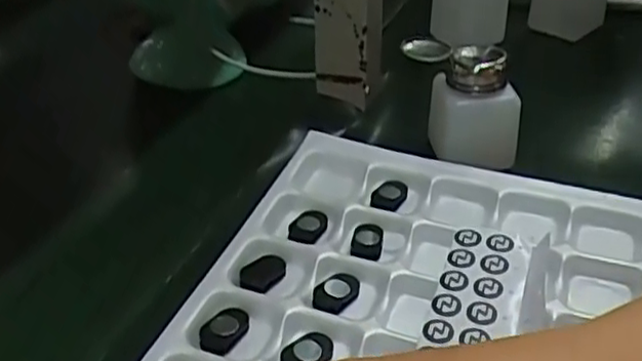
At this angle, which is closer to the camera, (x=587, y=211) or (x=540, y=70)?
(x=587, y=211)

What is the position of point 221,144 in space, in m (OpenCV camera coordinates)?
(-0.082, -0.030, 0.556)

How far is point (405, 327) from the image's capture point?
1.104 feet

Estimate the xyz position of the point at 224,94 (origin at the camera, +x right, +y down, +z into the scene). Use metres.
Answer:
(-0.080, -0.071, 0.563)

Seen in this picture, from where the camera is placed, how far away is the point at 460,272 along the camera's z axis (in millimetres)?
338

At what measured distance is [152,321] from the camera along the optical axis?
0.360 meters

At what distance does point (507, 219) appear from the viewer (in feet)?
1.353

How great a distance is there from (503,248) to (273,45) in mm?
433

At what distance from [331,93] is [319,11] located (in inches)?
2.45

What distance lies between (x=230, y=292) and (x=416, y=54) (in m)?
0.194

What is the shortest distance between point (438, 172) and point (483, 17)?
0.930ft

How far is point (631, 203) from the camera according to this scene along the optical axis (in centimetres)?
39.8

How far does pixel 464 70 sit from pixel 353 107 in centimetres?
10.5

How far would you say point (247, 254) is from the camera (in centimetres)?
38.3

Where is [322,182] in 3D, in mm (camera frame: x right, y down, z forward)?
(1, 1, 448)

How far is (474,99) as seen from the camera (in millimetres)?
432

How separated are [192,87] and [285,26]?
0.156m

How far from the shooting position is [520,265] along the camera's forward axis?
340 millimetres

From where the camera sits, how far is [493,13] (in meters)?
0.644

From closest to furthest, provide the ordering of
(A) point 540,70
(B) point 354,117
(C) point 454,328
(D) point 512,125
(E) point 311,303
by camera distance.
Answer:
(C) point 454,328 < (E) point 311,303 < (D) point 512,125 < (B) point 354,117 < (A) point 540,70

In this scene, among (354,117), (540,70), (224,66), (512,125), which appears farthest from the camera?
(540,70)

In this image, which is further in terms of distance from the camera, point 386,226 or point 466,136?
point 466,136
